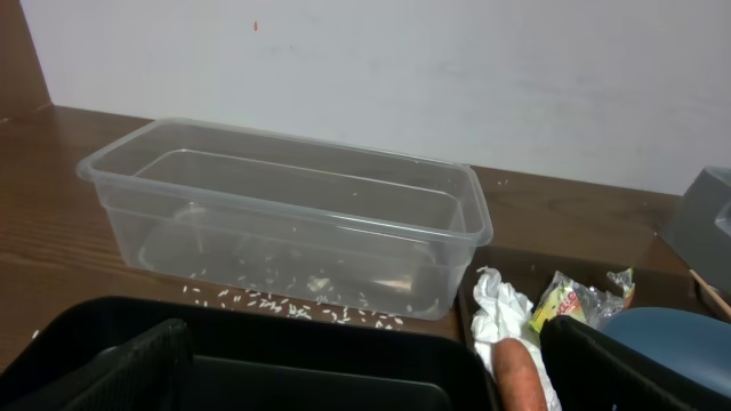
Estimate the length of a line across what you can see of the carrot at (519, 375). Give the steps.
True span ≈ 2.8 cm
Edge pixels: (497, 382), (537, 371)
Span in pixels = sqrt((537 - 497)^2 + (382 - 371)^2) = 41 px
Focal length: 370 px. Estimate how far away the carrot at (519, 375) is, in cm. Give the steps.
Depth = focal length * true span / span in pixels = 370 * 2.8 / 41 = 25.3 cm
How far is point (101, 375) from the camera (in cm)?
6.5
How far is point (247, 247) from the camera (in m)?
0.293
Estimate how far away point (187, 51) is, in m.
0.560
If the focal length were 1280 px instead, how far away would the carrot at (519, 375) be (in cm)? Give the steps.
Depth = focal length * true span / span in pixels = 1280 * 2.8 / 41 = 87.4 cm
